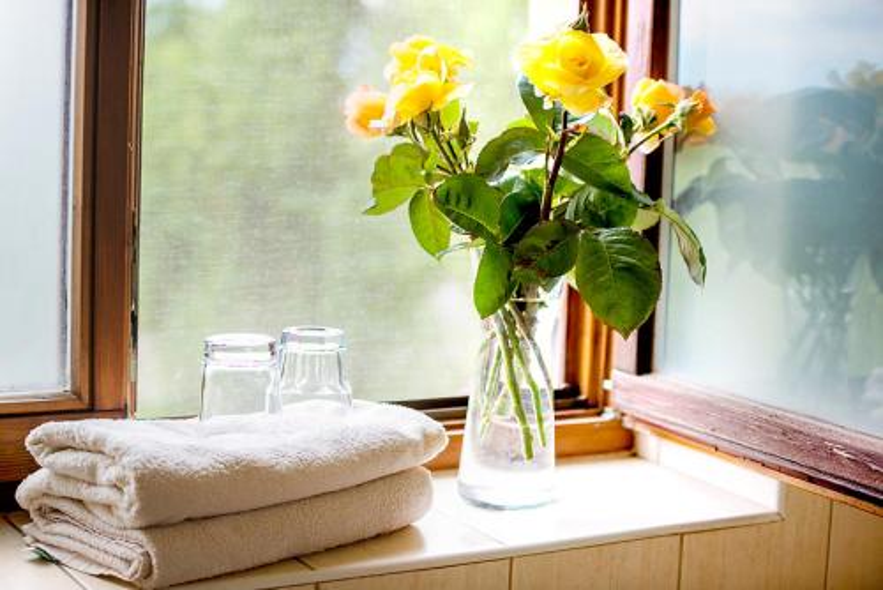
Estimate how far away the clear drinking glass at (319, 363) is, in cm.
200.8
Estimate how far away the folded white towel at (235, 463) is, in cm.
183.0
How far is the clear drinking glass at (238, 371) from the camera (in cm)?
198.6
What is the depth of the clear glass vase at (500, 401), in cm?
201.7
